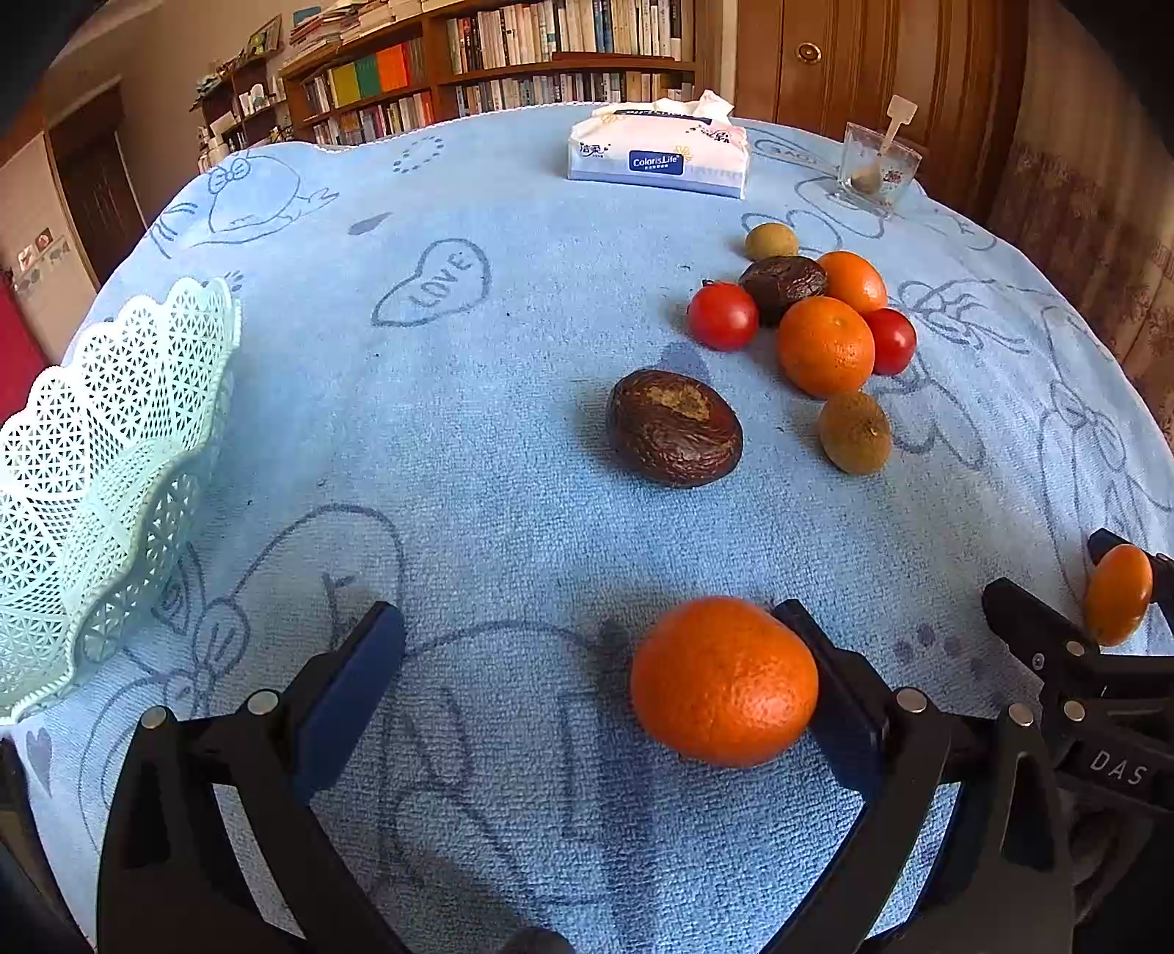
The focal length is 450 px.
**Question:** distance camera the brown-green fruit located at [855, 434]
**Answer:** 12.1 cm

**Question:** Not the pixel distance, the real one: how far is the dark brown wrinkled fruit located at [676, 437] from the round orange mandarin located at [723, 683]?
**Answer:** 6.5 cm

**Question:** Tell me how far into the scene the dark brown wrinkled fruit located at [676, 437] sits, measured from the camera.
**Answer:** 11.6 cm

**Question:** Of the round orange mandarin located at [723, 683] and the tissue pack located at [661, 158], which is a longer way from the camera?
**Answer:** the tissue pack

